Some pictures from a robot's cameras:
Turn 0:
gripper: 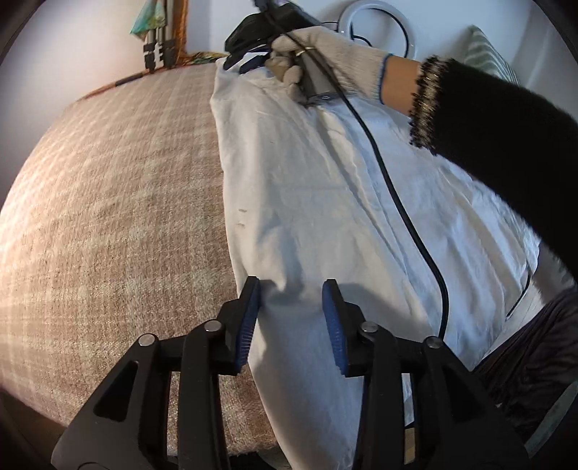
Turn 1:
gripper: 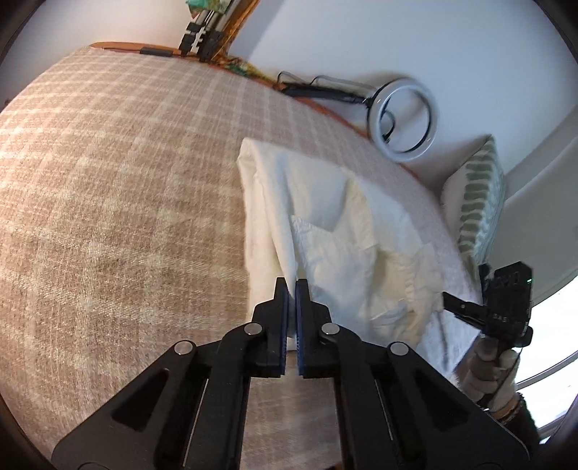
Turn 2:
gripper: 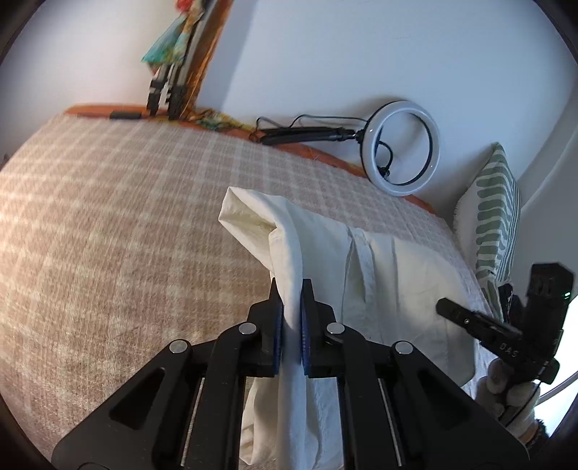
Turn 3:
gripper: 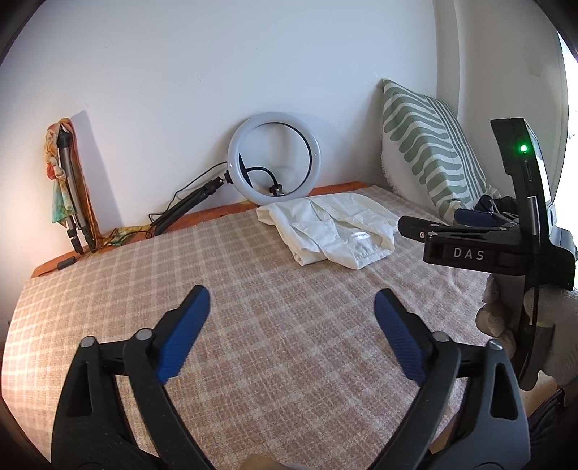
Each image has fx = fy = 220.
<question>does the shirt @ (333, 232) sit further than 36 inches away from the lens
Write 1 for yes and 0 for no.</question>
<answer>0</answer>
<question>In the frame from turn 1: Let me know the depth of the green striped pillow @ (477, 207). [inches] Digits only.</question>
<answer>25.3</answer>
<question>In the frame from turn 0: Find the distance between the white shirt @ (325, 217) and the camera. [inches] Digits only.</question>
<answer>5.9</answer>
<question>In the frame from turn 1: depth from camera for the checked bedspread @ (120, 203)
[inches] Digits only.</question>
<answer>4.8</answer>
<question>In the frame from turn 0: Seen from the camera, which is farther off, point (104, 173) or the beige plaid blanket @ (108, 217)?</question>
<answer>point (104, 173)</answer>
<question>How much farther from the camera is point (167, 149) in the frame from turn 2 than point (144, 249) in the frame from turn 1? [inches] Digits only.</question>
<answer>6.1</answer>
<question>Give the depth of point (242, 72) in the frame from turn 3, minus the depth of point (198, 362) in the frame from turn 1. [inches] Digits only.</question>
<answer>15.4</answer>
